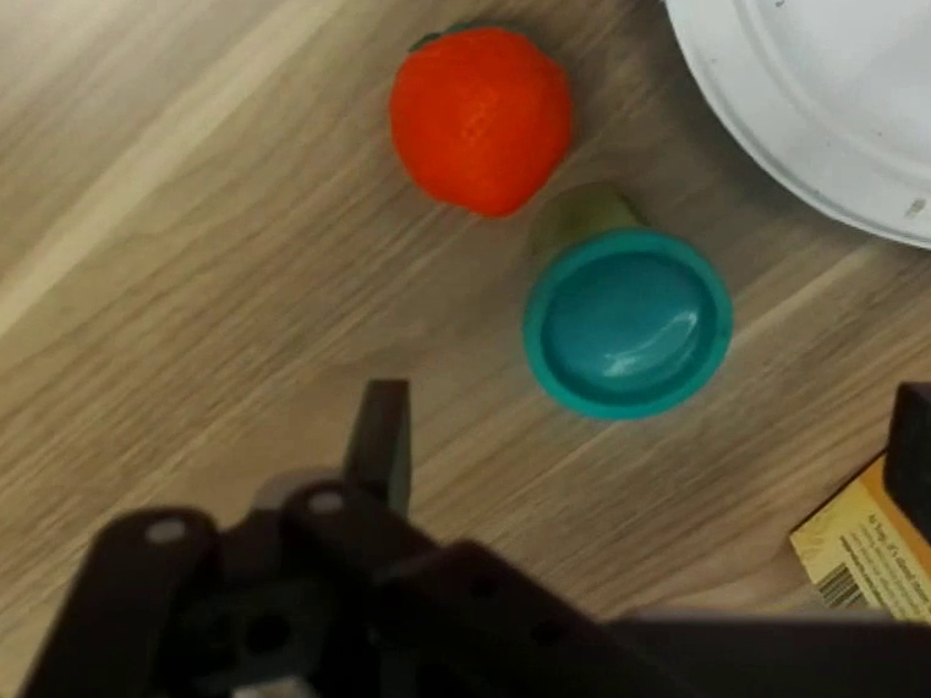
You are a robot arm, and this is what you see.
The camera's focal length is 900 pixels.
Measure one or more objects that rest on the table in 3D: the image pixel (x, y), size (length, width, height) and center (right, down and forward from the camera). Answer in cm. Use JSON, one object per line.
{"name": "teal cup", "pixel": [624, 319], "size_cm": [4.9, 4.9, 5.5], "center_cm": [3.9, -1.8, 24.1]}

